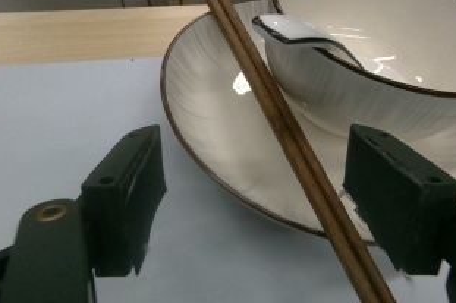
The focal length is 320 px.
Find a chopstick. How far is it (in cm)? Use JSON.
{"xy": [367, 281], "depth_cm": 9.5}
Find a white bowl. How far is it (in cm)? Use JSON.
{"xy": [433, 50], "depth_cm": 17.7}
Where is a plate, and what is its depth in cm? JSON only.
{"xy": [214, 114], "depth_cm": 18.4}
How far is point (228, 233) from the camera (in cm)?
14.7
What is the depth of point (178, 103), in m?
0.17
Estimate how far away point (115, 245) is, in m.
0.07
